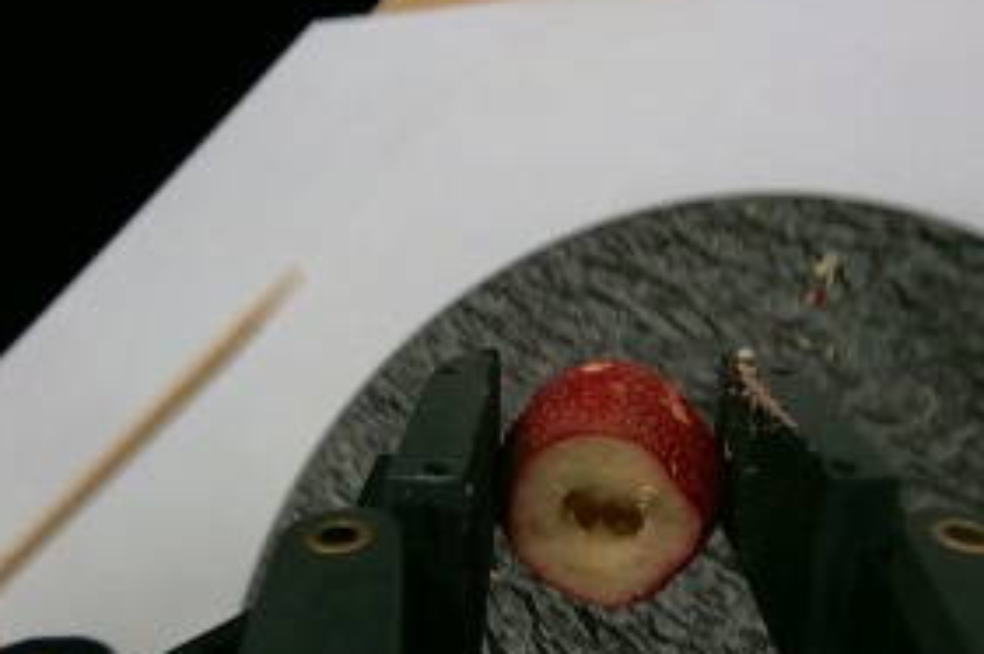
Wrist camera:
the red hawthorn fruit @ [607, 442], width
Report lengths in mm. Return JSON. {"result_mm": 30}
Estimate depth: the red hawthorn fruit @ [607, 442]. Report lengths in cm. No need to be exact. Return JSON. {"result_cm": 9}
